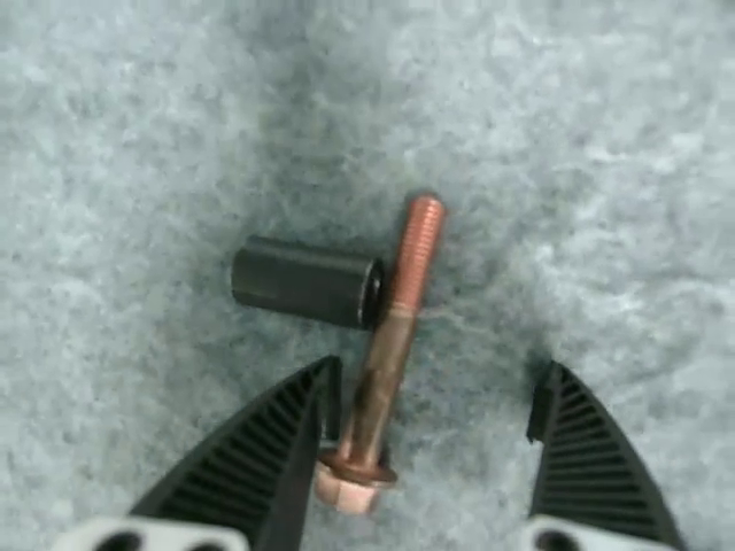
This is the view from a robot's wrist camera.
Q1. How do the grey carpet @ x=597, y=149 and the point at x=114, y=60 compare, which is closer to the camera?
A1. grey carpet @ x=597, y=149

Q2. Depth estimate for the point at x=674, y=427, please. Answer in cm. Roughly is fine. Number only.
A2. 11

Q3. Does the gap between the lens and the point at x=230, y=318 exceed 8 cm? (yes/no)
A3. Yes

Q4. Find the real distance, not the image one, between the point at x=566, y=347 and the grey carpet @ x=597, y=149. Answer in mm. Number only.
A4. 47

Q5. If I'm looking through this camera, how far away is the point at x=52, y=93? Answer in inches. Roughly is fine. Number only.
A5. 6

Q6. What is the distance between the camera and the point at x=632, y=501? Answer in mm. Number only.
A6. 81

